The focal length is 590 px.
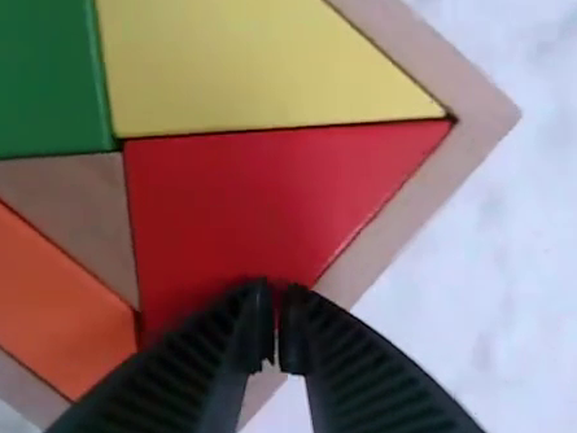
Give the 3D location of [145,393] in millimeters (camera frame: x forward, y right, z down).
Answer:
(94, -23, 28)

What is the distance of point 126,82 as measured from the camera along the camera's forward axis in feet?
0.396

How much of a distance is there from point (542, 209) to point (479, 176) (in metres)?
0.017

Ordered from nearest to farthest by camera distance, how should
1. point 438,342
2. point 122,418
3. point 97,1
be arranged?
1. point 122,418
2. point 97,1
3. point 438,342

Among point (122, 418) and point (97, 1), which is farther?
point (97, 1)

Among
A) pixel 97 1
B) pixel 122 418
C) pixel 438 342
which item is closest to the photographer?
pixel 122 418

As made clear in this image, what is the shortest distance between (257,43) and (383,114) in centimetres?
3.0

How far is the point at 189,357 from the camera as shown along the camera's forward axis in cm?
10.3

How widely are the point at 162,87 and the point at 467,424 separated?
84mm

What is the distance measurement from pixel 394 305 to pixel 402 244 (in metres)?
0.019

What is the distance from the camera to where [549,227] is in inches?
5.43

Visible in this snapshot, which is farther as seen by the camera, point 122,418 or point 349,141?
point 349,141

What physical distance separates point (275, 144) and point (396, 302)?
4.8 centimetres

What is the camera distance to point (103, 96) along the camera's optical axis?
12.1 centimetres

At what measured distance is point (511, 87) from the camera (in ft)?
0.435

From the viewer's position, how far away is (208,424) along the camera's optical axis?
0.092 metres

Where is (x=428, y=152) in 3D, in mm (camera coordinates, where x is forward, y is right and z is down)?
(125, 30, -14)

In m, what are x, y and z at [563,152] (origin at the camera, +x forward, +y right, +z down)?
(0.135, 0.062, -0.015)

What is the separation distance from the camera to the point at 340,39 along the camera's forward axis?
12.0cm

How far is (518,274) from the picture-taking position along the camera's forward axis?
140mm

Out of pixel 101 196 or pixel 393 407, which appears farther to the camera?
pixel 101 196

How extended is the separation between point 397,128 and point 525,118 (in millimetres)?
32

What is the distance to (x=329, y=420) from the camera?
9.0cm
